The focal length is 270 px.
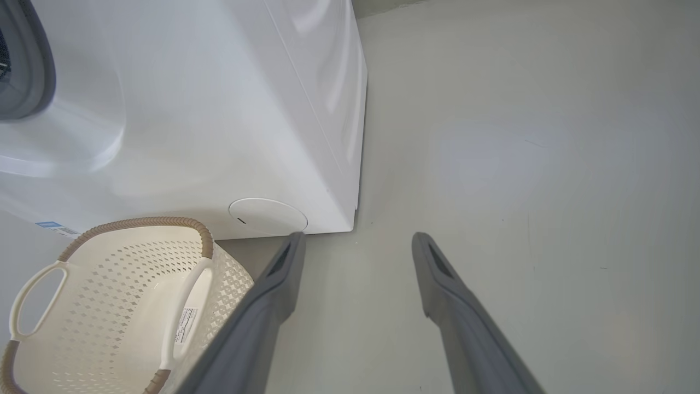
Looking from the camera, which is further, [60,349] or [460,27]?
[460,27]

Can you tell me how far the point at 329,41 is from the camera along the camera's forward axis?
0.346m

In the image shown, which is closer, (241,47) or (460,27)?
(241,47)

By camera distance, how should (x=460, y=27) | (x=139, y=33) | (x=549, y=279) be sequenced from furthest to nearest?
(x=460, y=27), (x=549, y=279), (x=139, y=33)

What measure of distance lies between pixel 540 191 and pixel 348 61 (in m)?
0.352

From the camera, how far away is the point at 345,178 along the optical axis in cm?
36.9

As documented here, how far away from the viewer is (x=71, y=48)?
0.637ft

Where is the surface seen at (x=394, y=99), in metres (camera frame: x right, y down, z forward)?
(0.095, -0.204, 0.567)

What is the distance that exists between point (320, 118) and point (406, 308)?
0.249 metres

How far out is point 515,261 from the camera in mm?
328

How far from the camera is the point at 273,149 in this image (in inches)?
9.92

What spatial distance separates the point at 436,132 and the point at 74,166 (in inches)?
20.86

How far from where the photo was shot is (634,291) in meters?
0.275

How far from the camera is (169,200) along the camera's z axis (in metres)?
0.345

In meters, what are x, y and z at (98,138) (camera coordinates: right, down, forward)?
(-0.270, -0.062, 0.278)

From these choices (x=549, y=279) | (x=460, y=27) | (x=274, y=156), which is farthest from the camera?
(x=460, y=27)

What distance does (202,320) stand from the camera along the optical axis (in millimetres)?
272

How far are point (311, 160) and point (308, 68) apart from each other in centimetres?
9.4

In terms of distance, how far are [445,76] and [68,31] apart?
580 millimetres

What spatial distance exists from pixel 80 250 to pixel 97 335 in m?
0.133

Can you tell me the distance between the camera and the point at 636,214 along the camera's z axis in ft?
1.038

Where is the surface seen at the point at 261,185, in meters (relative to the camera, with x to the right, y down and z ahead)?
(-0.100, -0.012, 0.304)
